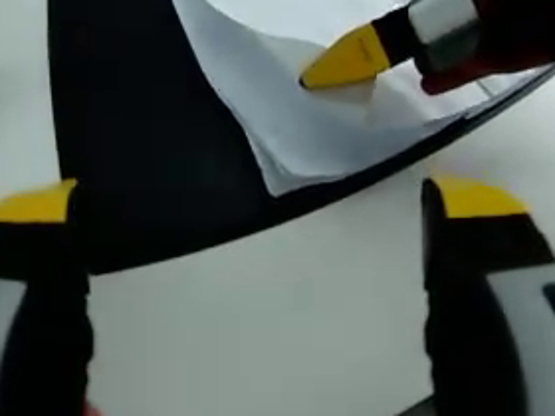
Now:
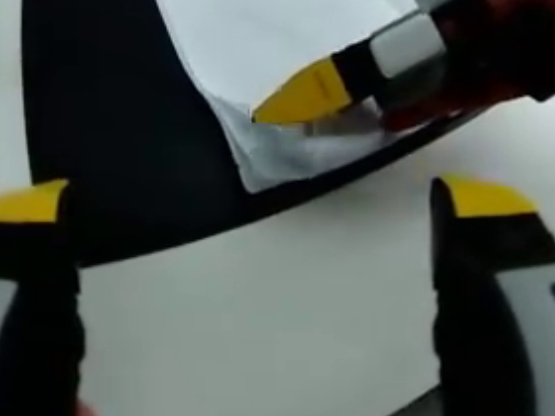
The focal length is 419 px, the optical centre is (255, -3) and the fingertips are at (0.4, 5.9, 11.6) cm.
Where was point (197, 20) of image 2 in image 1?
[218, 30]
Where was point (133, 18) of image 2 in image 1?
[155, 31]
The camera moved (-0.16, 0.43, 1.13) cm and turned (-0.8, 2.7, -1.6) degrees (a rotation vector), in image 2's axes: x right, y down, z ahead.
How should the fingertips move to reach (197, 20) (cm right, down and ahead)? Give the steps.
In image 1: (218, 30)
Lens distortion: small
Corrected for the turn = (218, 30) rotated by (0.8, -2.7, 1.6) degrees = (197, 23)
Parallax in y = 23 - 20 = 3 px, too small to triangulate
Depth by eye ≈ 31.8 cm
Right of the camera = (x - centre x) * depth / focal length = (197 - 255) * 31.8 / 419 = -4.4 cm
Down from the camera = (y - centre y) * depth / focal length = (20 - (-3)) * 31.8 / 419 = 1.7 cm
From the fingertips = (right, down, depth) - fingertips = (-4.4, 1.7, 31.8) - (0.4, 5.9, 11.6) = (-4.8, -4.2, 20.2) cm
Would the fingertips close on that exact spot? no
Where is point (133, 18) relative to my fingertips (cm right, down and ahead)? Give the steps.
In image 1: (155, 31)
Lens distortion: small
Corrected for the turn = (155, 31) rotated by (0.8, -2.7, 1.6) degrees = (133, 22)
Parallax in y = 22 - 18 = 4 px, too small to triangulate
Depth by eye ≈ 31.2 cm
Right of the camera ≈ -9.3 cm
Down from the camera ≈ 1.7 cm
From the fingertips = (right, down, depth) - fingertips = (-9.3, 1.7, 31.2) - (0.4, 5.9, 11.6) = (-9.7, -4.2, 19.6) cm
Would the fingertips close on that exact spot? no
